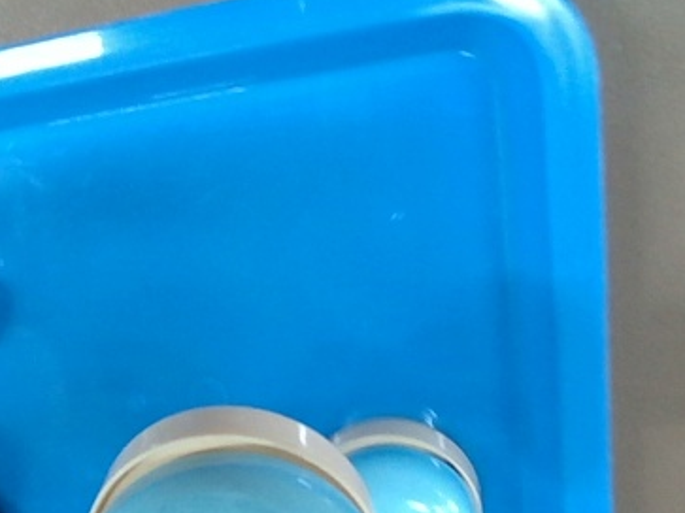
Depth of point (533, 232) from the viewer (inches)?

It's roughly 8.8 in from the lens.

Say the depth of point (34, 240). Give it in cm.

About 26.1 cm from the camera.

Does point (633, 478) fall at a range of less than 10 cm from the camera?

no

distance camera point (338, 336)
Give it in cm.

Roughly 25.6 cm.

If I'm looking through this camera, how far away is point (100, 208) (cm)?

Maybe 25.5 cm.

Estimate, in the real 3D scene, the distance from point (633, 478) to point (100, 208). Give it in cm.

Somewhere around 21.2 cm.

